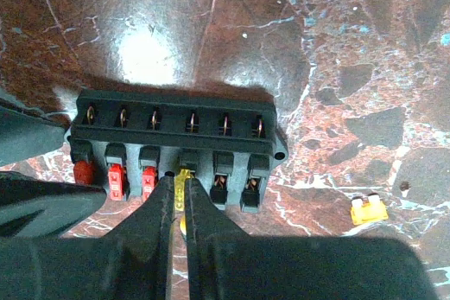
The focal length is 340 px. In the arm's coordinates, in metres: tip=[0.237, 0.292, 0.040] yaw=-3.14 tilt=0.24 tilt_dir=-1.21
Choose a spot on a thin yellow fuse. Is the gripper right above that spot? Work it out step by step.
Thin yellow fuse: pixel (374, 211)
Going straight down, the gripper lands at: (178, 136)
Offset right in the picture ≈ 0.113 m
Offset up in the picture ≈ -0.045 m
Picture right, in the arm's axes = (cos(yaw), sin(yaw)) = (cos(-3.14), sin(-3.14)) = (-1.000, -0.002)
Picture up, in the arm's axes = (-sin(yaw), cos(yaw)) = (0.002, -1.000)
Move = offset right * picture right + offset up * picture up = 0.113 * (-1.000, -0.002) + (-0.045) * (0.002, -1.000) = (-0.113, 0.045) m
New position = tip + move = (0.237, 0.292) + (-0.113, 0.045) = (0.124, 0.337) m
Length of the move = sqrt((-0.113)^2 + 0.045^2) = 0.122 m
Lined up (within 0.02 m)? 0.122 >= 0.02, so no
